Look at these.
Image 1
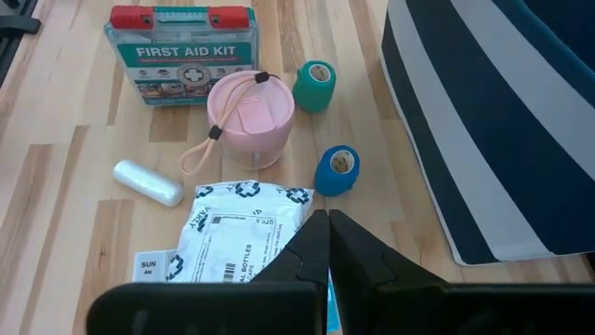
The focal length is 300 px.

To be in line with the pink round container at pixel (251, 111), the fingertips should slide 0.059 m to the left.
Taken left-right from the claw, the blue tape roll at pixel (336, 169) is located 0.032 m to the right.
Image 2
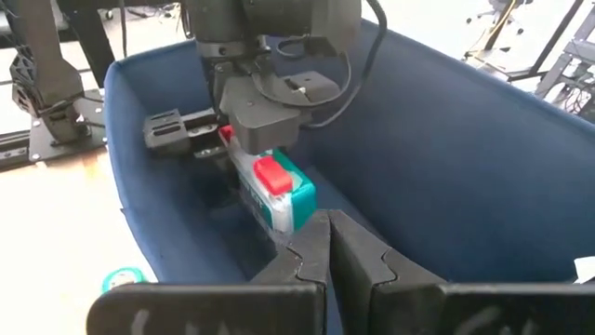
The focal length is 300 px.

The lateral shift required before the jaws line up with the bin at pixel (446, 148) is 0.139 m to the right.
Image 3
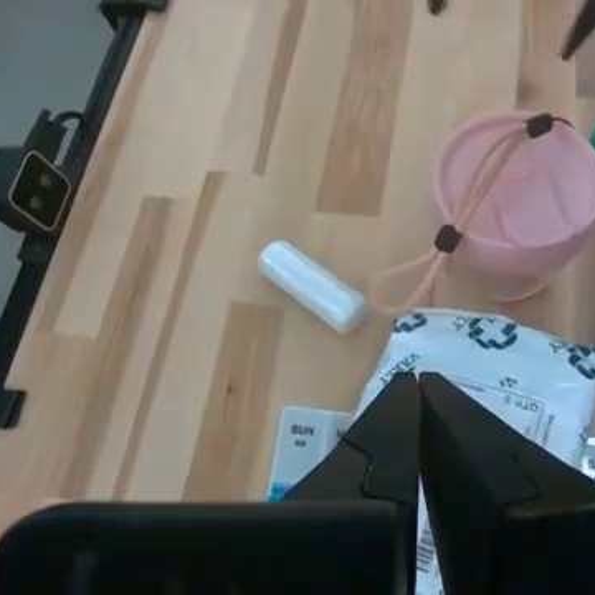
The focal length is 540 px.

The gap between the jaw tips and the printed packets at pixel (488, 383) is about 0.154 m.
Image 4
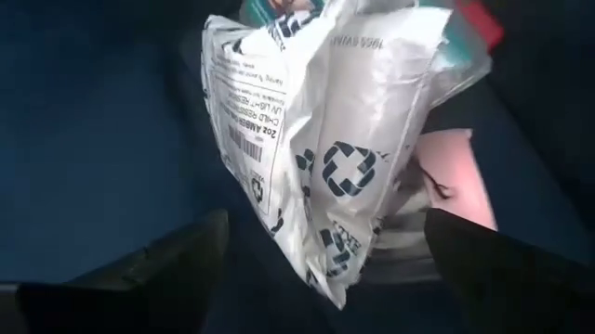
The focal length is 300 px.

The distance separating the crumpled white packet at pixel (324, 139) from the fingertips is 0.031 m.
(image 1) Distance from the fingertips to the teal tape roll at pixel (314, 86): 0.301 m.
